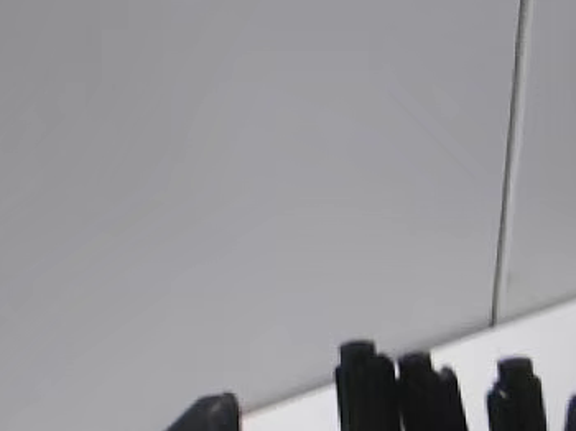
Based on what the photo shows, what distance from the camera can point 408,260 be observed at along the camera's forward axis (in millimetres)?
315

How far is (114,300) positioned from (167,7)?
9.4cm

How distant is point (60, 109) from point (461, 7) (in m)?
0.135

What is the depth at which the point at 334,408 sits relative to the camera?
0.315 m

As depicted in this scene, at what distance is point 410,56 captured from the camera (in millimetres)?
277

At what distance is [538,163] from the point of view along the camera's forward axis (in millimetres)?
323

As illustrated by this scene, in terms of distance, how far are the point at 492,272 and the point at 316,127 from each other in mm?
114

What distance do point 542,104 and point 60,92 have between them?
0.582 ft

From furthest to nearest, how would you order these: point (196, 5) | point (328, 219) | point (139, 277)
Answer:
point (328, 219) > point (139, 277) > point (196, 5)

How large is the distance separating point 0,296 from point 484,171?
6.98 inches

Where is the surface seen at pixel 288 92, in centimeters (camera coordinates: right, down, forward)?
(0.0, -4.0, 26.6)

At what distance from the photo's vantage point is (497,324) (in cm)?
35.6

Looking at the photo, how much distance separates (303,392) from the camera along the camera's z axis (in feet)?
1.053

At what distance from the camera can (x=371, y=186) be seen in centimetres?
29.5

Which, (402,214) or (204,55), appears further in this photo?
(402,214)

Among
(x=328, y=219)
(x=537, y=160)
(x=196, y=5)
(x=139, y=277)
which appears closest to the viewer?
(x=196, y=5)

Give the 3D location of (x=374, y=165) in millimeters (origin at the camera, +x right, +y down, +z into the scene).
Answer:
(31, -18, 291)

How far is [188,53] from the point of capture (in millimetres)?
248

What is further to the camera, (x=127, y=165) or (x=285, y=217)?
(x=285, y=217)

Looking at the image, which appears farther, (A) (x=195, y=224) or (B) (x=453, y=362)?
(B) (x=453, y=362)

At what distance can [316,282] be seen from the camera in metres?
0.299

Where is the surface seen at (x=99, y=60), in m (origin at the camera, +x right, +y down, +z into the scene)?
(-0.053, -0.044, 0.239)

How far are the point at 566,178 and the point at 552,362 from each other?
0.257 feet
